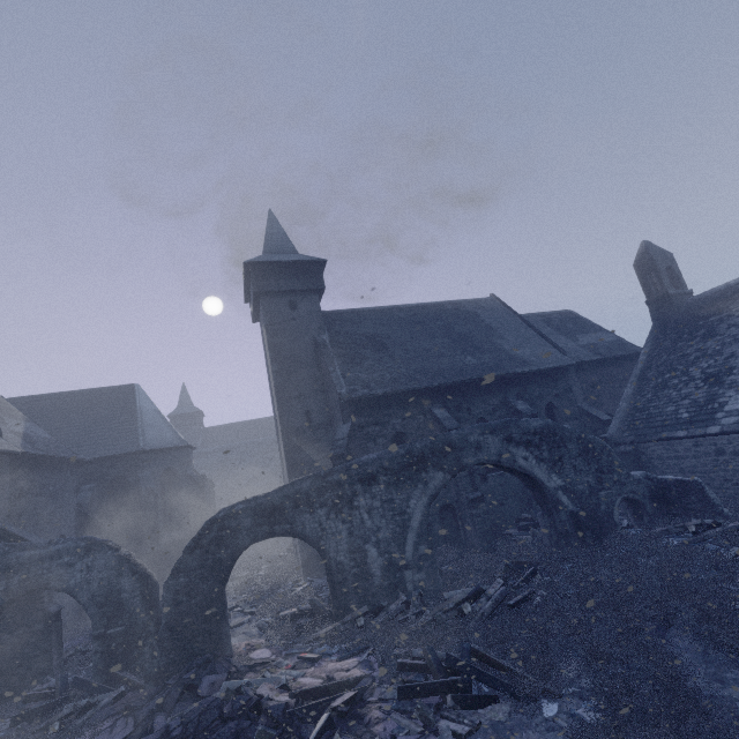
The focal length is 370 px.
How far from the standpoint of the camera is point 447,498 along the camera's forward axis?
16.2 meters

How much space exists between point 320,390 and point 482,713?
45.4ft

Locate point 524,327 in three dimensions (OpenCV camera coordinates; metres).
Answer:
(9.59, -2.60, 22.81)

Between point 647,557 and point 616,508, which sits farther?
point 616,508

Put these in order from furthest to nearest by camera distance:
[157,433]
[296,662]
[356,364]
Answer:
[157,433], [356,364], [296,662]

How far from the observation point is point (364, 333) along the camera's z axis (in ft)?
66.8

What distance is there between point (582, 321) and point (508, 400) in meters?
11.6

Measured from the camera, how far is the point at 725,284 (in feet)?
59.4

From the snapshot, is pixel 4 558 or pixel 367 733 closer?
pixel 367 733

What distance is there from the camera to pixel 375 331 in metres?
20.6

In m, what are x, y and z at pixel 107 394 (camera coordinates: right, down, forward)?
(-16.47, 1.56, 23.27)

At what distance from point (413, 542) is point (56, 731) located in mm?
9167

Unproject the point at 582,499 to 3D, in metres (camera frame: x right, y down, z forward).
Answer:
(7.42, 4.53, 12.88)

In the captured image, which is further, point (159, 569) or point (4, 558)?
point (159, 569)

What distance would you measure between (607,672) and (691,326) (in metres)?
18.1

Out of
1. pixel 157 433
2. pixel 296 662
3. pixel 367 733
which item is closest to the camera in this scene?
pixel 367 733

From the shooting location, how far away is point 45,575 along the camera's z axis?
33.4ft

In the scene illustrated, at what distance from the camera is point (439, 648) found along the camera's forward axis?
816 centimetres

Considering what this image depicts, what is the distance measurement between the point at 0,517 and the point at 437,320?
20.5 m

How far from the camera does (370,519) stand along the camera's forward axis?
11.3 meters

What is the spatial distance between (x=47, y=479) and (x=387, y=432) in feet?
46.6

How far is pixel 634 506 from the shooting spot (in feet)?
44.8

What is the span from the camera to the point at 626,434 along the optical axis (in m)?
17.2
